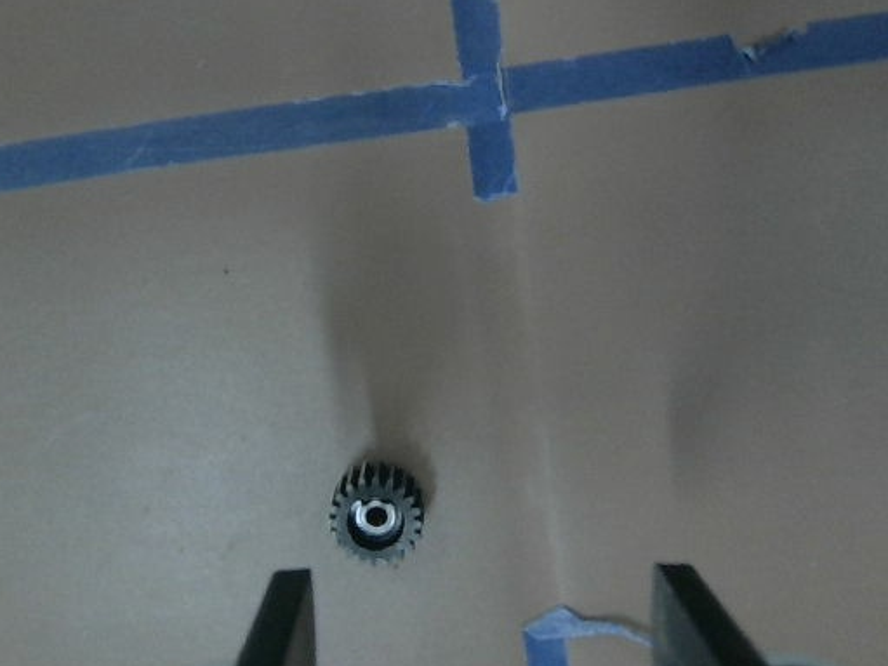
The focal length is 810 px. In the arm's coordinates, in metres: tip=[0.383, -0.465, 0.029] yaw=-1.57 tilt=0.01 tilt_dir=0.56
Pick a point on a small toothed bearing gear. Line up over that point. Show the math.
Small toothed bearing gear: pixel (376, 513)
Going straight down, the gripper lands at: (471, 538)
Error right in the image ≈ -0.022 m
Error up in the image ≈ 0.009 m
Image right, in the arm's axes = (cos(yaw), sin(yaw)) = (cos(-1.57), sin(-1.57)) = (0.001, -1.000)
Image up, in the arm's axes = (-sin(yaw), cos(yaw)) = (1.000, 0.001)
Move = error right · image right + error up · image up = -0.022 · (0.001, -1.000) + 0.009 · (1.000, 0.001) = (0.009, 0.022) m
New position = tip + move = (0.383, -0.465) + (0.009, 0.022) = (0.392, -0.443) m
Length of the move = √(0.009² + 0.022²) = 0.024 m
Lined up to begin with (within 0.02 m)? 0.024 ≥ 0.02, so no
